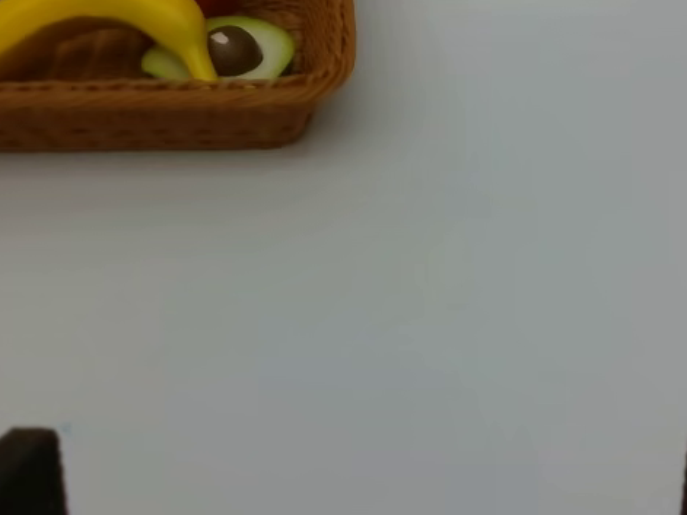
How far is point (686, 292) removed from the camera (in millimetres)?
440

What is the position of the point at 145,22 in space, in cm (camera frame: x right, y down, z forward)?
(-11.0, -13.1, 49.1)

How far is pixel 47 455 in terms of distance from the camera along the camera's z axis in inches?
4.42

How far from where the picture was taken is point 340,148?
0.512 metres

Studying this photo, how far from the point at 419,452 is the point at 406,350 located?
2.10 inches

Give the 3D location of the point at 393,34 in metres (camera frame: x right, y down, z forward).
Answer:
(0.033, -0.149, 0.586)

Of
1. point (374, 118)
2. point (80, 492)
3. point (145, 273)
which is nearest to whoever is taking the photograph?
point (80, 492)

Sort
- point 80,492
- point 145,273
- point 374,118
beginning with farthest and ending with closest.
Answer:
1. point 374,118
2. point 145,273
3. point 80,492

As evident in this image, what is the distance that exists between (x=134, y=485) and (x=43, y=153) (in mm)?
222

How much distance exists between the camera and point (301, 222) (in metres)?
0.472

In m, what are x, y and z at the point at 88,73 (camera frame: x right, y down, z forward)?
(-0.160, -0.115, 0.554)

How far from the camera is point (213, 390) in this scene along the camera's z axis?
40.3cm

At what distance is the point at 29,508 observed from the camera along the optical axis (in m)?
0.107

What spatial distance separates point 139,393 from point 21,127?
0.576ft

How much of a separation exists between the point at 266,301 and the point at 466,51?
23.9 cm

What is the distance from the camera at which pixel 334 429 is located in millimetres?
389

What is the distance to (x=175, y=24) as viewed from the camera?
1.603 feet

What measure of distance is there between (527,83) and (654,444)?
25.3cm

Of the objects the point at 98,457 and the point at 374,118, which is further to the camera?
the point at 374,118

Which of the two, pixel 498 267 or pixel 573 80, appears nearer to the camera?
pixel 498 267

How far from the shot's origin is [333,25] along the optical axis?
497mm

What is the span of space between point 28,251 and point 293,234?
13.7 centimetres

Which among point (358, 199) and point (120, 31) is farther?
point (120, 31)
